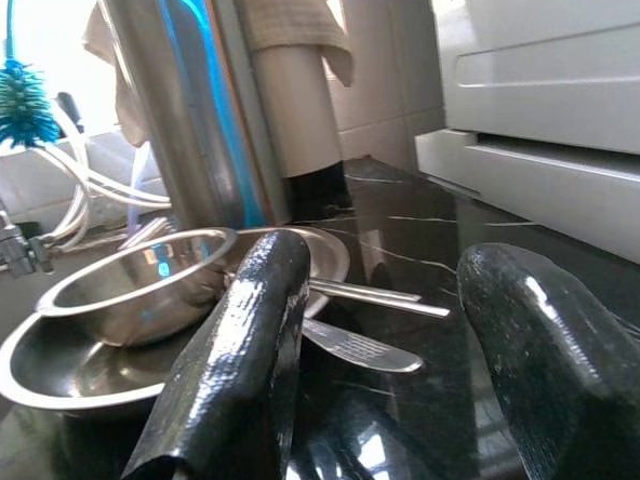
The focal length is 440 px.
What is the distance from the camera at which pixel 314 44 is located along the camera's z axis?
0.488m

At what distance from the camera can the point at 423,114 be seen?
69.5 centimetres

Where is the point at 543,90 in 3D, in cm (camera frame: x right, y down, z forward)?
(18.3, -12.3, 35.1)

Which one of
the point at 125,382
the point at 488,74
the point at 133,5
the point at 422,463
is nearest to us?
the point at 422,463

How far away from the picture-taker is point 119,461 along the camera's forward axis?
18.2 centimetres

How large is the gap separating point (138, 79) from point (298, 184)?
0.686 feet

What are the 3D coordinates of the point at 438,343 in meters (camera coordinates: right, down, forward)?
(0.058, 0.050, 0.211)

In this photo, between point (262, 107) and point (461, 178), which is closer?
point (262, 107)

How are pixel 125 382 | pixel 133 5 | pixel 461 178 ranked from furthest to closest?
pixel 461 178 → pixel 133 5 → pixel 125 382

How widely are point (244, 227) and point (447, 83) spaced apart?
0.937ft

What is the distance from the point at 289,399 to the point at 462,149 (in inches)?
18.46

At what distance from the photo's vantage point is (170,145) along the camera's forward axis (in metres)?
0.392

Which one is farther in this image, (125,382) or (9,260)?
(9,260)

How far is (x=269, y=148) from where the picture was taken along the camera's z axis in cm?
40.3

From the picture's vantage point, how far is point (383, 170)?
571mm

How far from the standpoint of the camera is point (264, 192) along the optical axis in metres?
0.408

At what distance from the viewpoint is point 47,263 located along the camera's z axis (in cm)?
46.5

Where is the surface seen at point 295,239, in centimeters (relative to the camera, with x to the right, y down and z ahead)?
(-0.5, 0.0, 9.3)

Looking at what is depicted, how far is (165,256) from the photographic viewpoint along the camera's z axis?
1.086ft

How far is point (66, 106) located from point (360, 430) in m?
0.622

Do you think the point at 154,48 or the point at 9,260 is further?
the point at 9,260

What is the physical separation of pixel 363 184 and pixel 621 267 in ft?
1.022
